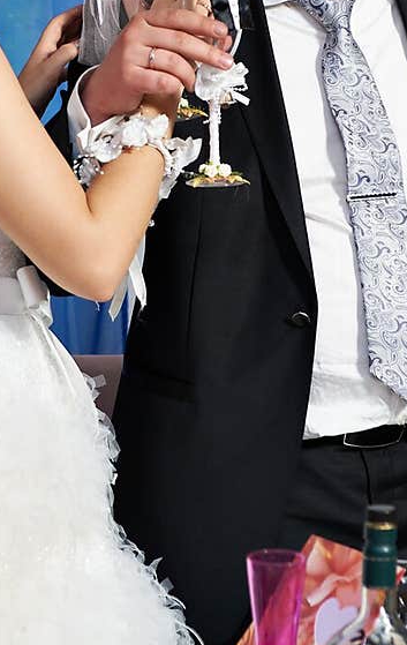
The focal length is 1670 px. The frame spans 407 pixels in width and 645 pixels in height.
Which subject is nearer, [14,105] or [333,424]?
[14,105]

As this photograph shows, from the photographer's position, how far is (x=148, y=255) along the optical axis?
244 centimetres

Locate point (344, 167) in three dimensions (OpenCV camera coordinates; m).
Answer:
(0.20, -0.22, 2.42)

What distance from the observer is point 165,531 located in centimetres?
240

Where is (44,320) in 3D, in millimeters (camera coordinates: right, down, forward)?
(-199, -3, 2090)

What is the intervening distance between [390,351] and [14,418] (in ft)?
2.10

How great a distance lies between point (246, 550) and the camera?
2.37 metres

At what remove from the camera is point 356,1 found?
8.20 feet

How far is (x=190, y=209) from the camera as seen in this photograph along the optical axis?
2.40 m

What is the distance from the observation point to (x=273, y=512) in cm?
237

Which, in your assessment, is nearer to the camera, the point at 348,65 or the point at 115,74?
the point at 115,74

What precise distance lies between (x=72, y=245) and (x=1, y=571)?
386mm

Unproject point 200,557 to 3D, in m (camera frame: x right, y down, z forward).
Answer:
(-0.01, 0.33, 2.39)

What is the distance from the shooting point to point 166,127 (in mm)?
2081

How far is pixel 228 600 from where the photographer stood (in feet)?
7.90

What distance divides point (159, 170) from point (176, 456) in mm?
496

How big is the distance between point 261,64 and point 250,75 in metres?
0.02

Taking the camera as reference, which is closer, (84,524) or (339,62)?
(84,524)

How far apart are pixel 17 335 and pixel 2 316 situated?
0.11ft

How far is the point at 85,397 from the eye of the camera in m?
2.05

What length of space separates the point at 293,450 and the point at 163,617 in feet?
1.61
